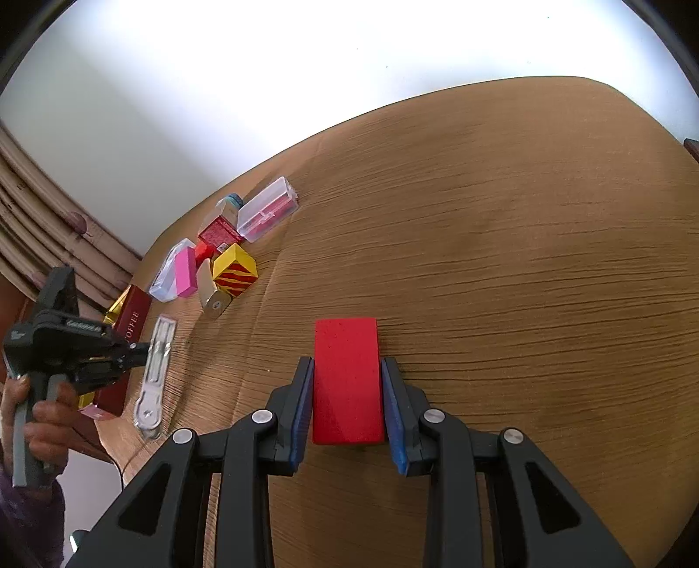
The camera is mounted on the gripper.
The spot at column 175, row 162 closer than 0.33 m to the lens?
No

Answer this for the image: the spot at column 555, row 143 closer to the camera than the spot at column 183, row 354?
Yes

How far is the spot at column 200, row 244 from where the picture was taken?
0.323 m

